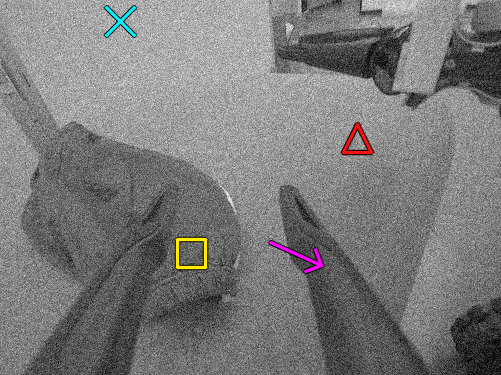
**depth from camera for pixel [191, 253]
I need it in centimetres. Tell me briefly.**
The distance from the camera to pixel [191, 253] is 17.8 centimeters.

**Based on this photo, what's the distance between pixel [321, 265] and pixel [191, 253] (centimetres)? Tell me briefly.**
distance from pixel [321, 265] to pixel [191, 253] is roughly 12.1 centimeters

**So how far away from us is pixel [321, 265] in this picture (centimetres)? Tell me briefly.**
In camera coordinates, pixel [321, 265] has a depth of 7.6 centimeters.

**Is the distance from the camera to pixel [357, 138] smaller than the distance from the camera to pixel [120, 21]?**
Yes

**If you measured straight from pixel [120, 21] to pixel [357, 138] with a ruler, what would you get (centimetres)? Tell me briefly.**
From pixel [120, 21] to pixel [357, 138] it is 71.8 centimeters.

